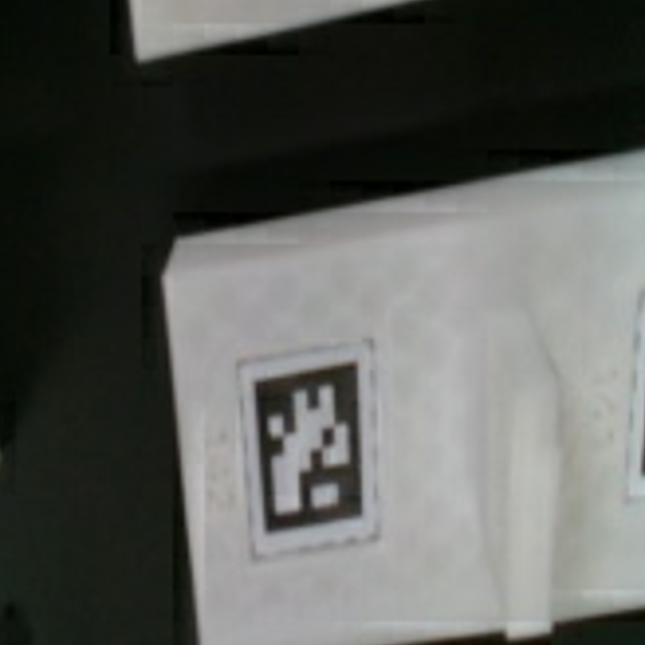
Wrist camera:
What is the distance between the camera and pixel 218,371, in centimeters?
Roughly 11.7 cm from the viewpoint.
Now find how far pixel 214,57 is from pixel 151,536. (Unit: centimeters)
Estimated: 6.3 cm.
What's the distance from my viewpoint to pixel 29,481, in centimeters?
That's 13.5 cm.
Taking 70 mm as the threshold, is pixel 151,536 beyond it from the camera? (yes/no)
yes
